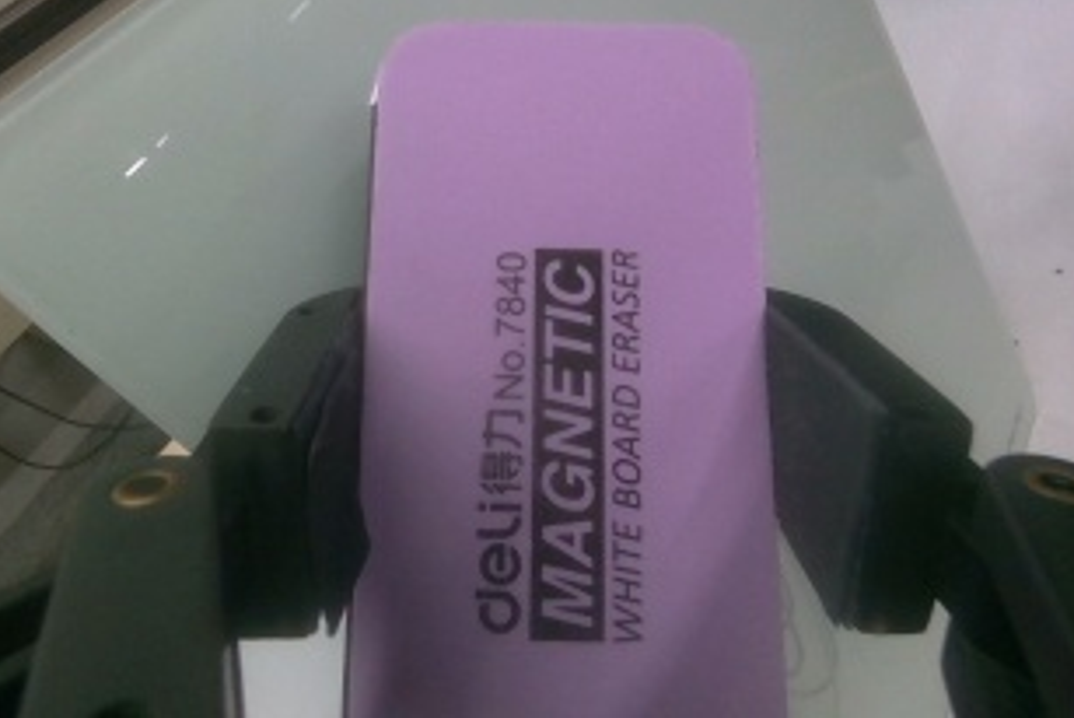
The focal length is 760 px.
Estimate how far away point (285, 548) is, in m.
0.07
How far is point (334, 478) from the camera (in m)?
0.07
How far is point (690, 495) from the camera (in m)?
0.08
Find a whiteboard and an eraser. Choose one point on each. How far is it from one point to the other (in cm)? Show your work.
Whiteboard: at (271, 106), depth ≈ 11.5 cm
Eraser: at (564, 173), depth ≈ 8.5 cm
Gap across the image ≈ 4.4 cm
Depth gap = 11.5 − 8.5 = 3.0 cm
Straight-line distance = √(gap across the image² + depth gap²) = √(4.4² + 3.0²) = 5.3 cm
